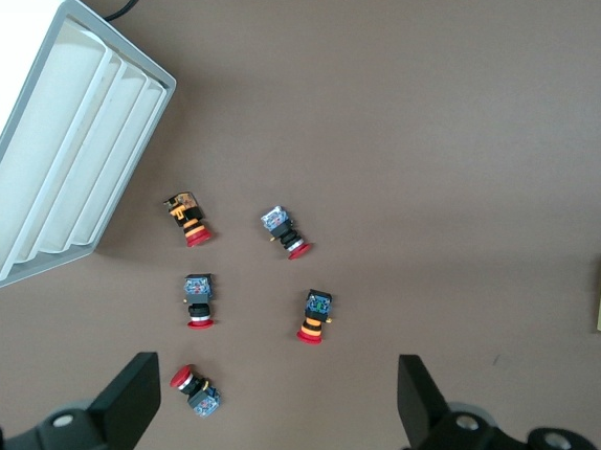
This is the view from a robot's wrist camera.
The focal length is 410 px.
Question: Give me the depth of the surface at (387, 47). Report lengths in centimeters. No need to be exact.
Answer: 58 centimeters or so.

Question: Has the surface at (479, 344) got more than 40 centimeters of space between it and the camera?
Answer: Yep

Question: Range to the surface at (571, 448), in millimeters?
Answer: Depth: 92 millimeters.

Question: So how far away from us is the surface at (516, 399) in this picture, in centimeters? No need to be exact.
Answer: 65 centimeters.

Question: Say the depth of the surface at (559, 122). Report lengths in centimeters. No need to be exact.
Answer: Its depth is about 60 centimeters.

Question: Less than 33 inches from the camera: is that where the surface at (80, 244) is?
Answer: Yep

